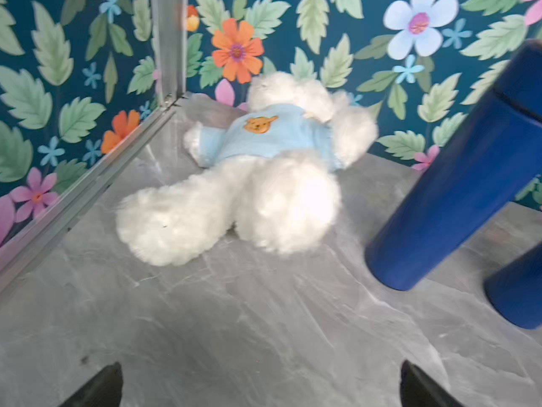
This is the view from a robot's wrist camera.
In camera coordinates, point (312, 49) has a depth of 46cm.
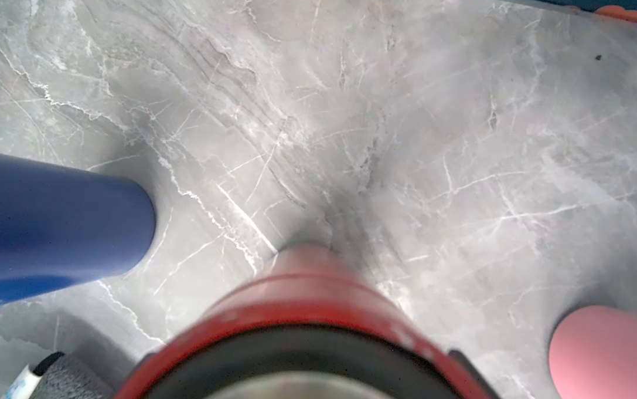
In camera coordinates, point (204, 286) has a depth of 27cm.
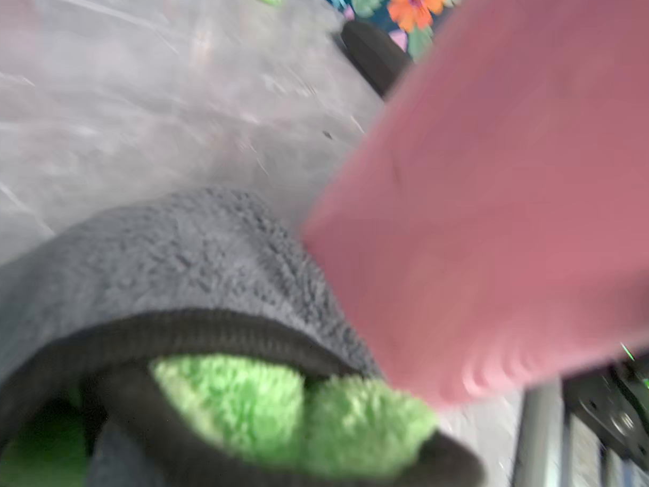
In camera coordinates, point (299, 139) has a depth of 31cm.
